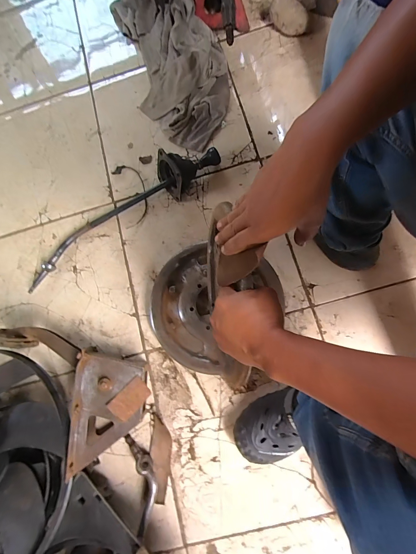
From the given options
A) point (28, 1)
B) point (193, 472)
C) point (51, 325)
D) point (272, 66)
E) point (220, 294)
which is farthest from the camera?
point (28, 1)

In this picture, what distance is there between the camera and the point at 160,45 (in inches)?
29.91

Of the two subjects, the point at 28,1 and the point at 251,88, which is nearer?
the point at 251,88

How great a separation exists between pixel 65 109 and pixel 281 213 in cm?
81.2

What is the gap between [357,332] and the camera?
60.4cm

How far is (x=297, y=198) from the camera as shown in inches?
10.30

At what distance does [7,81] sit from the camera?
0.813m

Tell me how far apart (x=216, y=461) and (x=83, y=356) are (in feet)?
1.180

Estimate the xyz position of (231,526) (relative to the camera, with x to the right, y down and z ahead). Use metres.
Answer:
(0.048, 0.506, 0.556)

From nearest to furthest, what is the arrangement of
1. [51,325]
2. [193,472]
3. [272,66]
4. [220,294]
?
[220,294] → [193,472] → [51,325] → [272,66]

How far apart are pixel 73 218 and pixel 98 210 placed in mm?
72

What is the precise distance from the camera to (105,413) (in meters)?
0.561

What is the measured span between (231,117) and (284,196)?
0.583m

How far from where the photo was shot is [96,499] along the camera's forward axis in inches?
21.44

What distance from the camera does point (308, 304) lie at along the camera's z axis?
2.065ft

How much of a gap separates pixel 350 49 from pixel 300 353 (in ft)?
1.102

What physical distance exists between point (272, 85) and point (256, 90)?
4.3cm

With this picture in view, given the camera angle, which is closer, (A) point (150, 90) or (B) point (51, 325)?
(B) point (51, 325)

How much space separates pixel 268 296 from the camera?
31.9 cm

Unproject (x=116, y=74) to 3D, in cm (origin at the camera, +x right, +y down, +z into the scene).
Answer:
(-26.5, -58.6, 79.1)

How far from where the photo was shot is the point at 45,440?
53.0 cm

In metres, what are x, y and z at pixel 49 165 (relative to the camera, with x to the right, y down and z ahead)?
(-0.433, -0.305, 0.751)

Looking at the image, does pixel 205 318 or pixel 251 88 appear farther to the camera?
pixel 251 88
